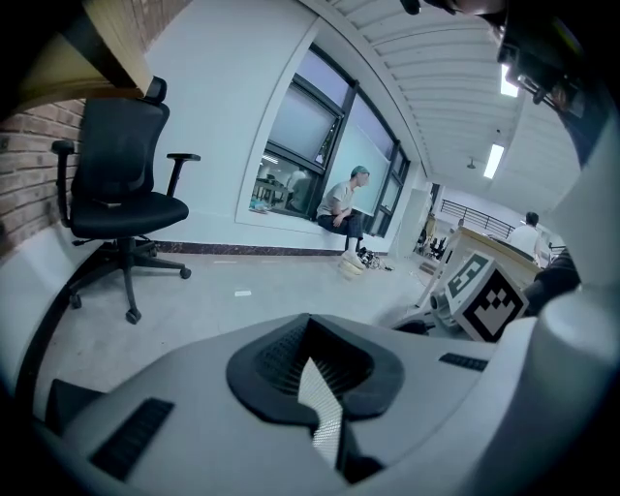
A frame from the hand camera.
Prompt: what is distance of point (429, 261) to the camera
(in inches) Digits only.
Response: 157

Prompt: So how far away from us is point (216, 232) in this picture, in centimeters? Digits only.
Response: 106

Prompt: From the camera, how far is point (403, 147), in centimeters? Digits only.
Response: 274

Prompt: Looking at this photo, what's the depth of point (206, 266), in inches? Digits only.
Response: 36

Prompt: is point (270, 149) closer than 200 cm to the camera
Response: yes

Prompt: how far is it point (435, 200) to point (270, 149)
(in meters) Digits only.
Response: 5.93

